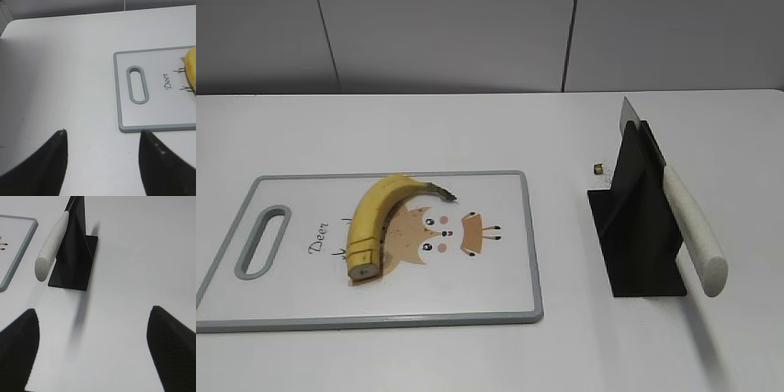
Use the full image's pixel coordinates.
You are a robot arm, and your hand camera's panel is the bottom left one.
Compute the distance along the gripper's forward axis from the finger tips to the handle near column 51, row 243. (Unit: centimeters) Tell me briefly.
The handle near column 51, row 243: 18.7 centimetres.
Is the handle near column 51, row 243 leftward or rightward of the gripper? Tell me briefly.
The handle near column 51, row 243? left.
